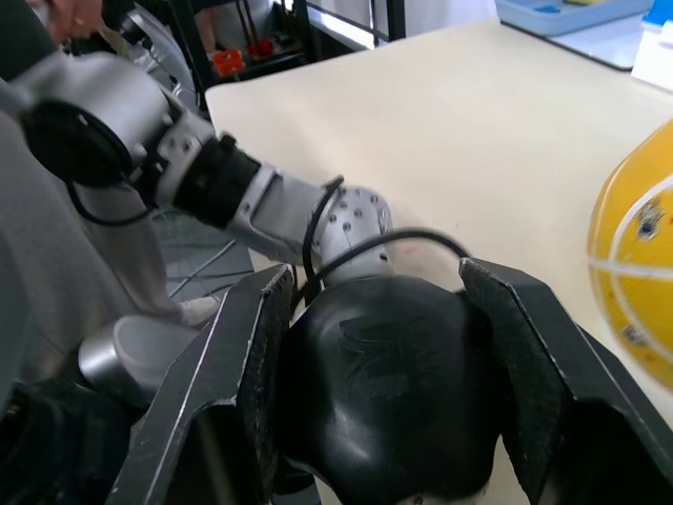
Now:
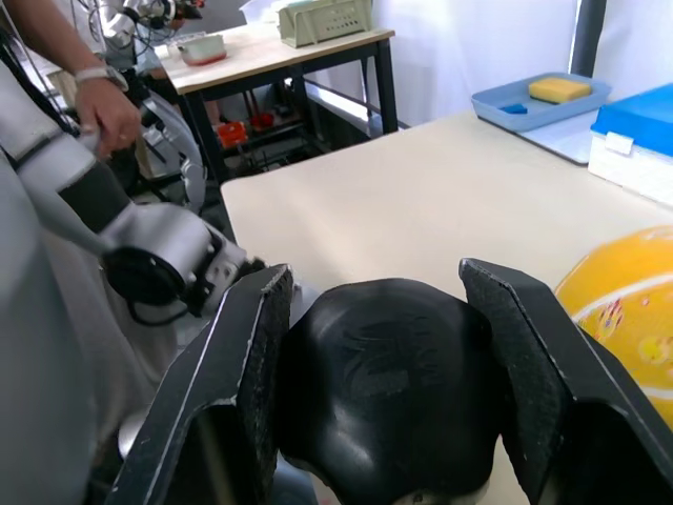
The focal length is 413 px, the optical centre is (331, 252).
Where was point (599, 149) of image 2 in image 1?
[651, 46]
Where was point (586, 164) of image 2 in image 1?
[629, 69]
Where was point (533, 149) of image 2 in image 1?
[566, 55]
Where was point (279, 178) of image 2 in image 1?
[270, 83]
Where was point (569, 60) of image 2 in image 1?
out of view
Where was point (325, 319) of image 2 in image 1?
on the gripper
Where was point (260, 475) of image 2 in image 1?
on the gripper
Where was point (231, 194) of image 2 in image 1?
[216, 99]
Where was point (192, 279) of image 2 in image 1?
[142, 153]
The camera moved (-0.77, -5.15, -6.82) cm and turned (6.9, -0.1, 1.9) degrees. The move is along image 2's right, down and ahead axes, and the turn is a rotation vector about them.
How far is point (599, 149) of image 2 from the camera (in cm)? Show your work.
Match in image 1: (651, 46)
Lens distortion: too large to triangulate
Depth by eye ≈ 56.1 cm
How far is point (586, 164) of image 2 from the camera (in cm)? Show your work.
Match in image 1: (629, 69)
Lens distortion: too large to triangulate
Depth by eye ≈ 61.5 cm
